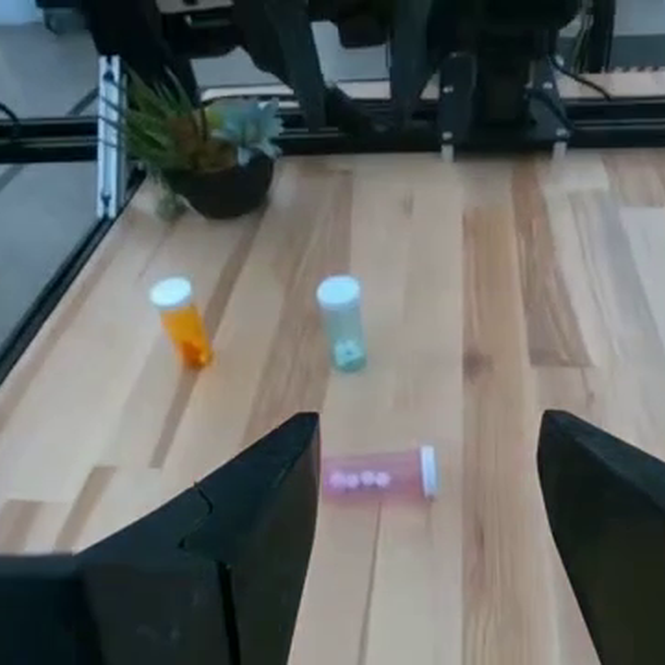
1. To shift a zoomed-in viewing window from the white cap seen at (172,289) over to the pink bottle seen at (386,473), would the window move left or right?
right
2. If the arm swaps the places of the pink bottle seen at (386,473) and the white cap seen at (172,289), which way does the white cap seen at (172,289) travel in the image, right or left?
right
